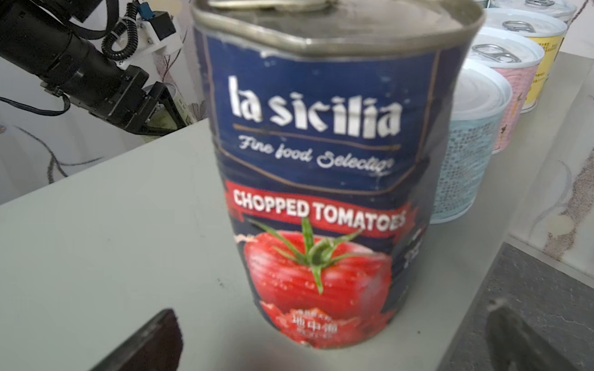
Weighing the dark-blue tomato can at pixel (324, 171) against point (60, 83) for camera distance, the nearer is the dark-blue tomato can at pixel (324, 171).
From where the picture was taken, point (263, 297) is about 11.7 cm away.
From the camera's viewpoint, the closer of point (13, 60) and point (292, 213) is point (292, 213).
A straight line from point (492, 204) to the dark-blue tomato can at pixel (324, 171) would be 14.0 cm long.
